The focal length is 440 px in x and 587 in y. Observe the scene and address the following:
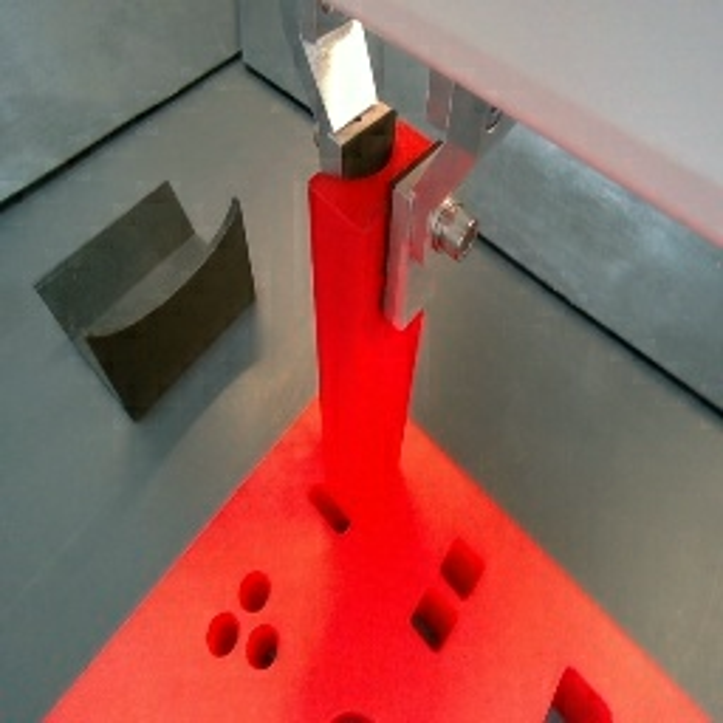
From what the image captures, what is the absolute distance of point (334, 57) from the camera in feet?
0.400

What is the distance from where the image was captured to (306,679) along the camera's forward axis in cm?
20.5

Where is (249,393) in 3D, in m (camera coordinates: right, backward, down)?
(-0.076, -0.328, 0.016)

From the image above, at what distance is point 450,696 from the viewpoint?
203 millimetres

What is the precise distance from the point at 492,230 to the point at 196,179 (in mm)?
285

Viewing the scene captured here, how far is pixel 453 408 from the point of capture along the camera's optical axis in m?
0.328

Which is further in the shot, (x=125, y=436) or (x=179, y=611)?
(x=125, y=436)

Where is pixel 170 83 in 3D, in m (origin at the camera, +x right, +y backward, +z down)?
(-0.201, -0.483, -0.233)

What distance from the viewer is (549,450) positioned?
0.315 metres

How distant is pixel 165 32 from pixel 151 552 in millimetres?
410

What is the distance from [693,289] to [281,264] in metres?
0.324

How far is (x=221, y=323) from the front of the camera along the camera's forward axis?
34.6 cm

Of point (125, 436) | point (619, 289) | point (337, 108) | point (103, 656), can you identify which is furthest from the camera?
point (619, 289)

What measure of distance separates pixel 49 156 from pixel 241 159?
181mm

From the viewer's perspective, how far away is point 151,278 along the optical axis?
366mm

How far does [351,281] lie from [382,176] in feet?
0.083

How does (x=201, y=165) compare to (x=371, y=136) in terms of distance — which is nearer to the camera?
(x=371, y=136)

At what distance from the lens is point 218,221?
406 mm

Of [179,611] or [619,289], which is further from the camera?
[619,289]

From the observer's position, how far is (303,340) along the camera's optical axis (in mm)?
351

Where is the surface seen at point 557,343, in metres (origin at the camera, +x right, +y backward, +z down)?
(0.166, -0.357, -0.013)

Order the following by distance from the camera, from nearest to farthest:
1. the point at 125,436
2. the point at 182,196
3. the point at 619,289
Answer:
the point at 125,436 < the point at 619,289 < the point at 182,196

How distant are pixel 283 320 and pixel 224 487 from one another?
112 millimetres
